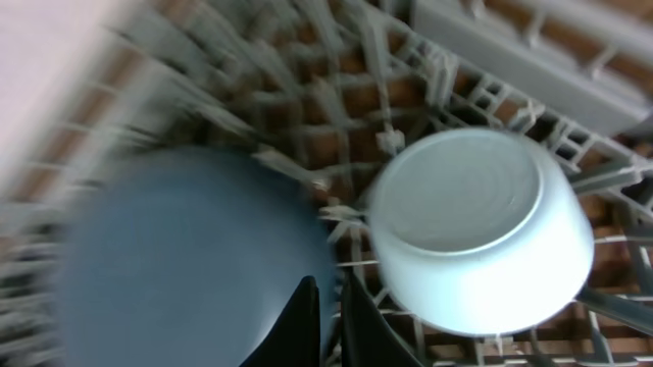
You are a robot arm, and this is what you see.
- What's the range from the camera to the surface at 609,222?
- 0.234 m
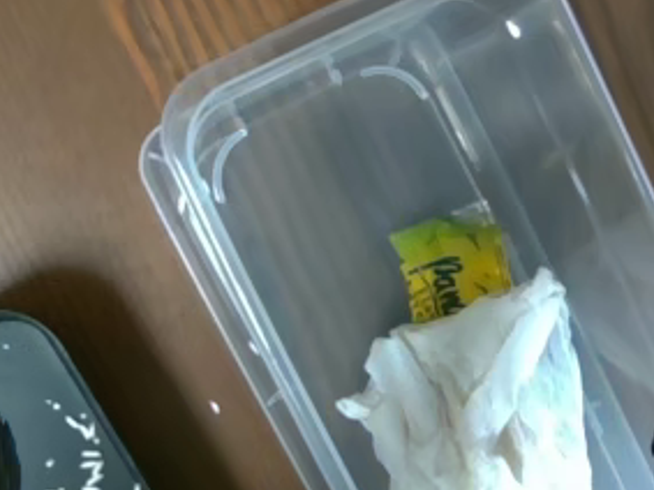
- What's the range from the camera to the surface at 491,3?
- 0.340 m
